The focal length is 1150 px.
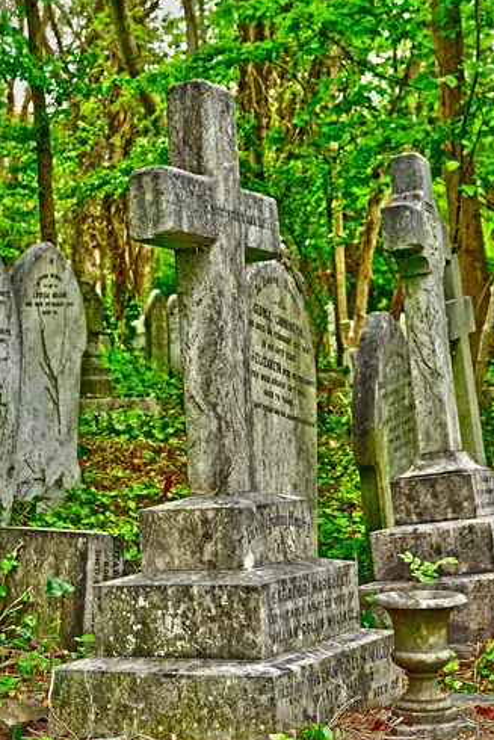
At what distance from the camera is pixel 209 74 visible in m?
11.8

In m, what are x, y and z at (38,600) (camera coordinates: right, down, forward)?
(-0.96, 1.07, 5.34)

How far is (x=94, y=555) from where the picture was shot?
519 centimetres

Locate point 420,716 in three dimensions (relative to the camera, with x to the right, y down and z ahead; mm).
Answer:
(600, 1198, 3986)

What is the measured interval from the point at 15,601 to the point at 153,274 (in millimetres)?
19537

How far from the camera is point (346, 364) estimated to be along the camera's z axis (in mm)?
18290

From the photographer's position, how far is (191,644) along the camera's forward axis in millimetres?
4172

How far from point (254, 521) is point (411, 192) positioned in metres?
3.41

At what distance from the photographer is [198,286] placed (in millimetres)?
4761

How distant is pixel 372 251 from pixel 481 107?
11550 millimetres

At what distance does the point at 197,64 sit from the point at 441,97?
8.33ft

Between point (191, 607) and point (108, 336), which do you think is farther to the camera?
point (108, 336)

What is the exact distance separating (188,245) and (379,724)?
2.01 metres

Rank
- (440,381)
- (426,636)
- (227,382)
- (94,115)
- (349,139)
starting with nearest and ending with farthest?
(426,636) → (227,382) → (440,381) → (349,139) → (94,115)

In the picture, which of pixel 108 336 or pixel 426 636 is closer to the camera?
pixel 426 636

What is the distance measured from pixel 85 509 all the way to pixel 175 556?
5.04 meters

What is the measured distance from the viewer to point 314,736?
3.65 meters

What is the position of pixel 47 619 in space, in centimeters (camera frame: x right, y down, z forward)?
(-91, 115, 529)

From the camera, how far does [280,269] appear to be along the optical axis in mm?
6152

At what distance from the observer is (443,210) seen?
61.7 feet

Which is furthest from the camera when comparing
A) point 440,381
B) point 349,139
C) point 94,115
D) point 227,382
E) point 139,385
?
point 94,115

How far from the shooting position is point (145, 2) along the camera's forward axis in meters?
22.4

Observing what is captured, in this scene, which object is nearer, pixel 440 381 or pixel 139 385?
pixel 440 381
